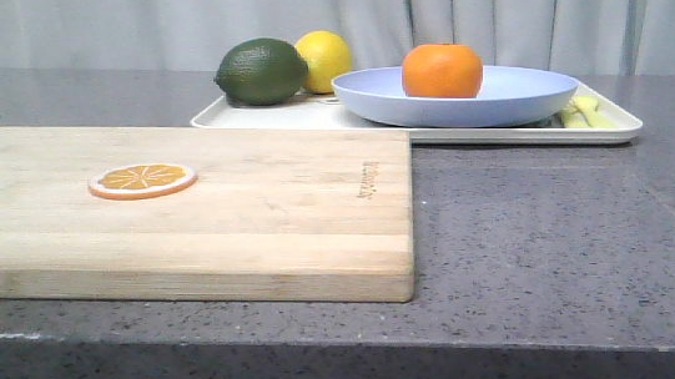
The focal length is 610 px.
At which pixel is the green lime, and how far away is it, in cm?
(267, 70), 59.0 cm
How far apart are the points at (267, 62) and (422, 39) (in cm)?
29.0
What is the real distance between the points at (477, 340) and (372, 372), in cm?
4.4
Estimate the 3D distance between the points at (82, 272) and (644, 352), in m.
0.238
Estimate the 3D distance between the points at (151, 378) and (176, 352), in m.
0.018
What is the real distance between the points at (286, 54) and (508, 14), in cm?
34.3
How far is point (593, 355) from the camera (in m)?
0.245
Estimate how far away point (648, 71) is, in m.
0.826
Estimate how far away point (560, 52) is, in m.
0.817
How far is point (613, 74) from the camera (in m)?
0.837
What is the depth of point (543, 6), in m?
0.791
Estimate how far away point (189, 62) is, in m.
0.843
